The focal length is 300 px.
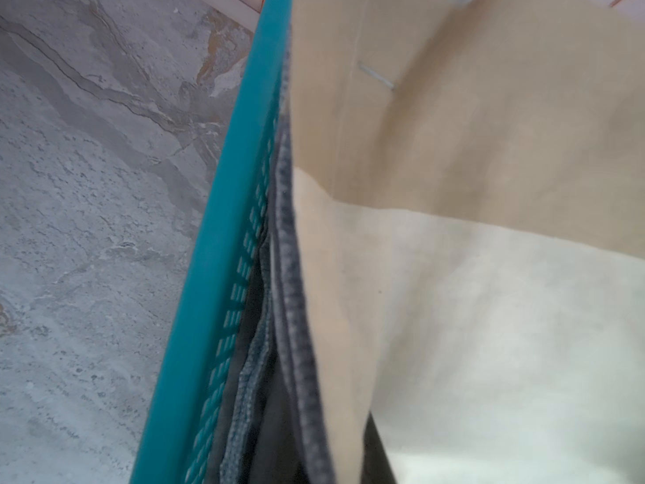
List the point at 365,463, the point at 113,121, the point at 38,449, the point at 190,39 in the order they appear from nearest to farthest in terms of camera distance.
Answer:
the point at 365,463
the point at 38,449
the point at 113,121
the point at 190,39

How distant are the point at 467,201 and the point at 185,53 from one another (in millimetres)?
223

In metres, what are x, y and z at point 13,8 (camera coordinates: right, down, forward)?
(-0.181, -0.129, 0.191)

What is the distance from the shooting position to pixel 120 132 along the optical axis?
19.9 centimetres

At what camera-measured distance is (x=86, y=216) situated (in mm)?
187

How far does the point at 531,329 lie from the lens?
83 millimetres

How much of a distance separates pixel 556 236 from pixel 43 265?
0.244 meters

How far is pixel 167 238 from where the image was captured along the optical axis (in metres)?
0.198

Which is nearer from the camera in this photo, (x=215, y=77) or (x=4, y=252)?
(x=4, y=252)

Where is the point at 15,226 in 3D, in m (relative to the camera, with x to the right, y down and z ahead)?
(-0.168, -0.008, 0.176)

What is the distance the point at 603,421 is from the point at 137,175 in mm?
249

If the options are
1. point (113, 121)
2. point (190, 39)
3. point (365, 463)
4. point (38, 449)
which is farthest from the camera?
point (190, 39)

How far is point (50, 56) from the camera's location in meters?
0.193

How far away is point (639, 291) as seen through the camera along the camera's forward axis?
0.275ft

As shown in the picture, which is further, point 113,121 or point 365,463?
point 113,121

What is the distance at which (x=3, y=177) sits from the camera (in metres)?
0.178

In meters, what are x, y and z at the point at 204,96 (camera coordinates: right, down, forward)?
(-0.082, -0.096, 0.218)

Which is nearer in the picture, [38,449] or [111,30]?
[38,449]

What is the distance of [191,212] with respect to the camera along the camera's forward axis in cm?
20.5

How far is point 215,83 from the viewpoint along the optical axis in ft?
0.729

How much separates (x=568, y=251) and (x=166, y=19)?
10.65 inches

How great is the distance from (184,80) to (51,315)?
0.158 metres
